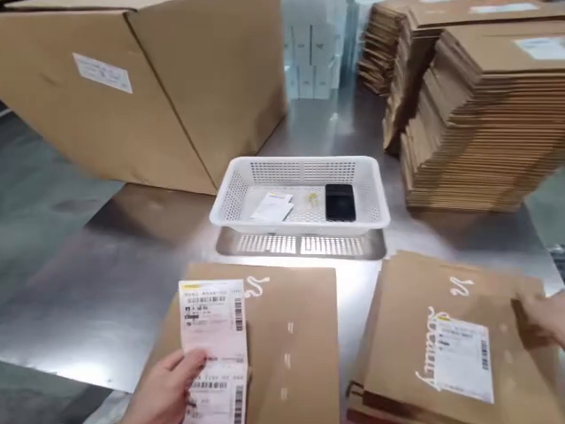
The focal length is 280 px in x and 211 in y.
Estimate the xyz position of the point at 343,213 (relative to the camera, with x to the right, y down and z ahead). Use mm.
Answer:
(164, 7, 758)

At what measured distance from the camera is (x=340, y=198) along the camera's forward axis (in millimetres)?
801

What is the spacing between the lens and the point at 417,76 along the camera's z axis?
712 mm

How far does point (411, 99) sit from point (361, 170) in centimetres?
28.0

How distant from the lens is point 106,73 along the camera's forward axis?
1.709 feet

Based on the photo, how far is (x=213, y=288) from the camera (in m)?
0.352

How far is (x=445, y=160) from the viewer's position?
0.602 m

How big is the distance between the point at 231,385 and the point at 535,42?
0.823 m

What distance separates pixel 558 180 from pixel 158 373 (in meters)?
2.473

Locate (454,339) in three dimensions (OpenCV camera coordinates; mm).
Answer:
(279, 274, 447)

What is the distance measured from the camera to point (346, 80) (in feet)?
4.978

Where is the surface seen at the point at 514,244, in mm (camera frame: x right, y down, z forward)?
(550, 104, 660)

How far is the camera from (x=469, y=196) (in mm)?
692

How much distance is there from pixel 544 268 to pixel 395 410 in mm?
528

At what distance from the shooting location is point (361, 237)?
708mm

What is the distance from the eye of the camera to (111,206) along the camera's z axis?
920mm
